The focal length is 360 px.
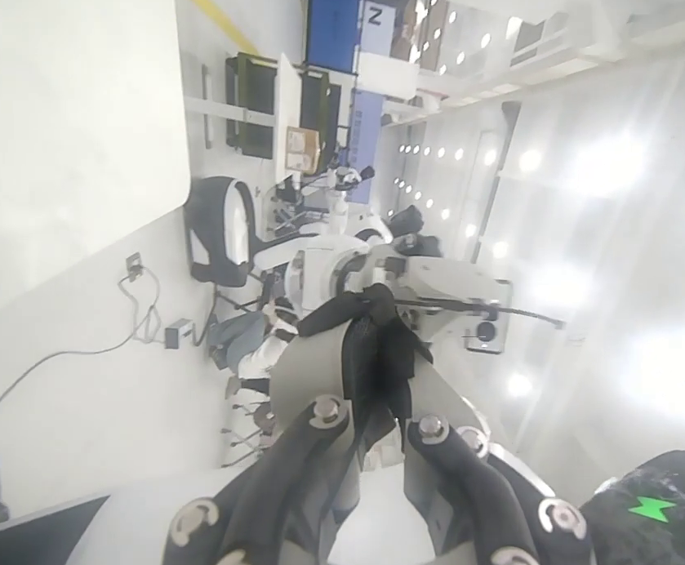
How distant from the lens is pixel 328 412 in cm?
8.9

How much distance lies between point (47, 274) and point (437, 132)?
740.5 cm

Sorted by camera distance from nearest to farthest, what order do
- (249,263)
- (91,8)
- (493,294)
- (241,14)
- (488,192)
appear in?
(493,294) < (91,8) < (249,263) < (241,14) < (488,192)

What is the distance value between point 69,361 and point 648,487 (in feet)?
5.825

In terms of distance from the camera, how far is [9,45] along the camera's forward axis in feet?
1.159

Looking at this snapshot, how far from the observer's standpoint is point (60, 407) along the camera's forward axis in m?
1.426

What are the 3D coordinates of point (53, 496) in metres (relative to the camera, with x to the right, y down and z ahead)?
(-1.046, 0.800, 1.381)

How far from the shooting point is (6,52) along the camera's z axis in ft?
1.149

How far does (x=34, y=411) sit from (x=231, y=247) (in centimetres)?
138.5

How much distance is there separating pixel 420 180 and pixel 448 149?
72.8 cm

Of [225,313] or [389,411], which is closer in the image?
[389,411]

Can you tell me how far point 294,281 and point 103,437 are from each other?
173.7 cm

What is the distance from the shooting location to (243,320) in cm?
309.8

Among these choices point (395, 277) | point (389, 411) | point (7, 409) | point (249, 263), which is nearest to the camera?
point (389, 411)

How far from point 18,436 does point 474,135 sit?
281.13 inches

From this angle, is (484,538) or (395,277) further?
(395,277)

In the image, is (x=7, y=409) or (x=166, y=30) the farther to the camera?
(x=7, y=409)

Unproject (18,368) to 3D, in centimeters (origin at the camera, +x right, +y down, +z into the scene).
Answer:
(-99.2, 28.5, 124.3)

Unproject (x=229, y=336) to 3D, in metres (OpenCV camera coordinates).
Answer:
(-0.856, 0.455, 2.953)

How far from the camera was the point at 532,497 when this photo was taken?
0.222 feet

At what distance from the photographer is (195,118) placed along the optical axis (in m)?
2.547

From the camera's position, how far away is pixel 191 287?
2.598 meters

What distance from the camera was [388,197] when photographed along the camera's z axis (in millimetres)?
7166
